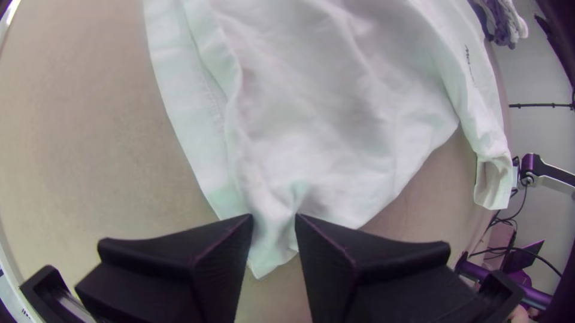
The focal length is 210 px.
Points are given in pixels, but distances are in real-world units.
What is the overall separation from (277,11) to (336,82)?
0.209 feet

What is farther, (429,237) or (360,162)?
(429,237)

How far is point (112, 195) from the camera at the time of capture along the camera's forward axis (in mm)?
99

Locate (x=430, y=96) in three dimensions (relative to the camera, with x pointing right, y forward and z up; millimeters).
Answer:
(149, 144, 66)

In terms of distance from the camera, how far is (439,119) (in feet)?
0.469

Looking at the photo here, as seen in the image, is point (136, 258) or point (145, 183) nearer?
point (136, 258)

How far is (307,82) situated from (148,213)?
0.416ft

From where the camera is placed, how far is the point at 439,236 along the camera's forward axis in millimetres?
183

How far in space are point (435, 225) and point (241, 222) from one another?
22.6cm

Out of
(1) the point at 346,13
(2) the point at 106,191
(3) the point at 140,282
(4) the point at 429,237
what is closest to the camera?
(3) the point at 140,282

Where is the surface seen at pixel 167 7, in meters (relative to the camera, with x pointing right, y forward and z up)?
(-0.072, 0.096, 0.108)

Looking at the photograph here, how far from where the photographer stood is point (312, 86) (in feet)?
0.396

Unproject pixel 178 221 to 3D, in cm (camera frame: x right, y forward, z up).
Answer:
(-5.6, 11.1, -3.3)

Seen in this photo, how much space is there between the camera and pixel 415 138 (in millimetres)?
138

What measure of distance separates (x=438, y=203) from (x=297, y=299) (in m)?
0.182

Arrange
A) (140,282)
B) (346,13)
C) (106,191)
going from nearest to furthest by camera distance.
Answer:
(140,282), (106,191), (346,13)

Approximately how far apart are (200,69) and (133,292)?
11.4cm

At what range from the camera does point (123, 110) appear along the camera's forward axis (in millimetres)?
97

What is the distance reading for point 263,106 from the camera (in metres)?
0.114

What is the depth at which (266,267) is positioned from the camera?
0.385 ft

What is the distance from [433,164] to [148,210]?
0.815ft

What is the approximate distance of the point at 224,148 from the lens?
0.114 metres

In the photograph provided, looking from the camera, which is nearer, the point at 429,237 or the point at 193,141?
the point at 193,141
